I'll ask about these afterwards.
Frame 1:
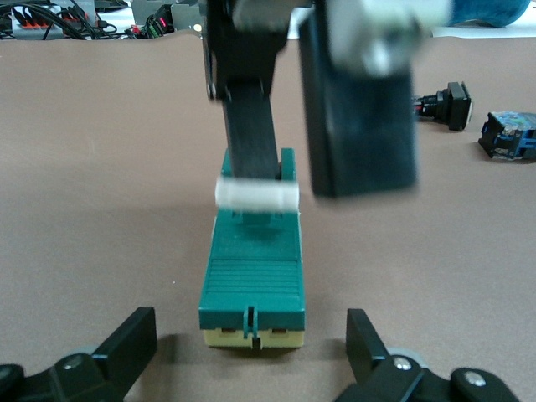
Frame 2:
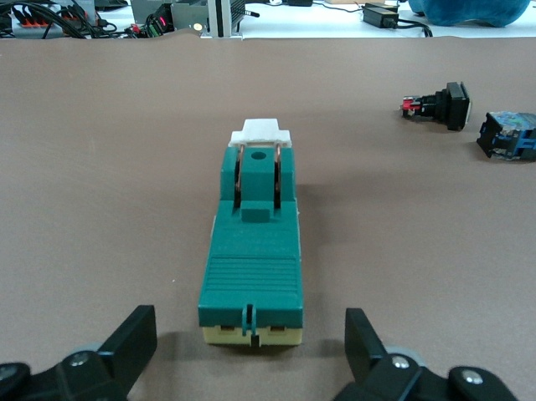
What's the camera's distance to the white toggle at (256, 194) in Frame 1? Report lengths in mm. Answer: It's 152 mm away.
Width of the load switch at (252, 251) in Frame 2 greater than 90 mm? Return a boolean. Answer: False
